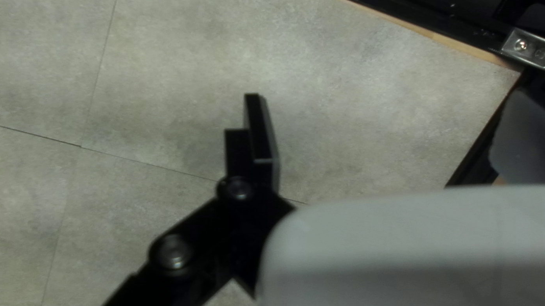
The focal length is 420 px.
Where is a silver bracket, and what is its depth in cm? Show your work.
Position in the image: (527, 47)
Edges: (526, 63), (537, 35)
Size in the image = sqrt((537 - 526)^2 + (63 - 35)^2) = 30 px
Actual size: about 2.1 cm
Depth = focal length * actual size / size in the image = 420 * 2.1 / 30 = 29.4 cm
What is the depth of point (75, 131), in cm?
31.5
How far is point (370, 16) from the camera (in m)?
0.292
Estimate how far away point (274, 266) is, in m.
0.072
